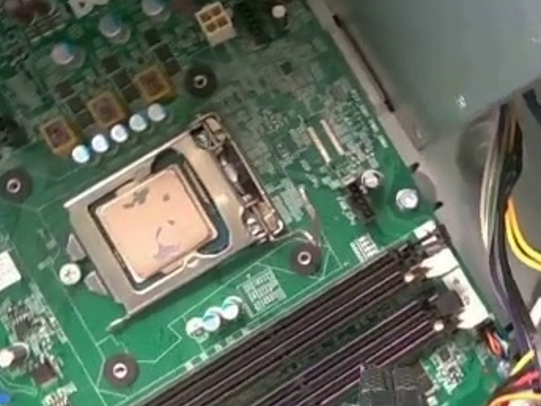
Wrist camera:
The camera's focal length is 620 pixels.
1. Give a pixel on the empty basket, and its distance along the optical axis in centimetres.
Can't see any empty basket
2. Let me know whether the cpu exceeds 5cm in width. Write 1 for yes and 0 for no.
0
